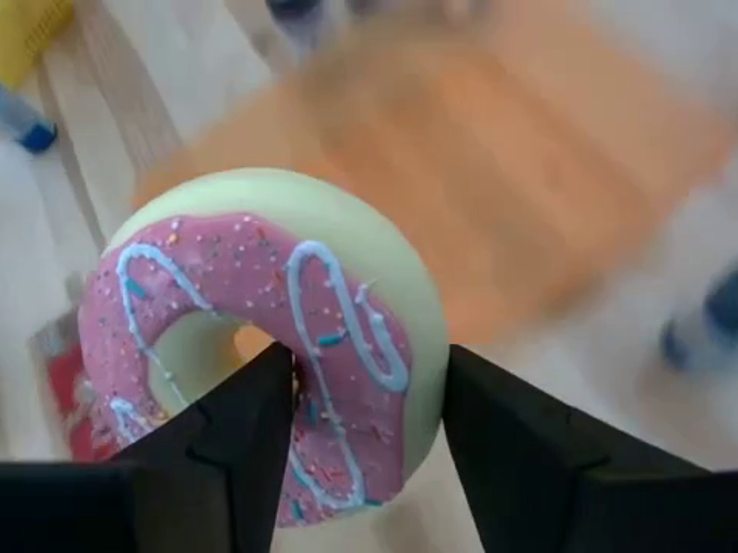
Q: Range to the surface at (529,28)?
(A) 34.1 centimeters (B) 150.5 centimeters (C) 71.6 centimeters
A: (A) 34.1 centimeters
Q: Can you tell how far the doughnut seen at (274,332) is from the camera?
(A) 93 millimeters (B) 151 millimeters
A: (A) 93 millimeters
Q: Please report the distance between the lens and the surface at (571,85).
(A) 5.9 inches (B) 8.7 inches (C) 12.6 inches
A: (C) 12.6 inches
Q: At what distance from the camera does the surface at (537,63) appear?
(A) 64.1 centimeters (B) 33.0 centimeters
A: (B) 33.0 centimeters
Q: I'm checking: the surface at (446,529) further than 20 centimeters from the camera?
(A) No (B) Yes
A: (B) Yes
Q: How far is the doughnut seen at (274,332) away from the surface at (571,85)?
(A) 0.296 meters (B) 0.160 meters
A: (A) 0.296 meters
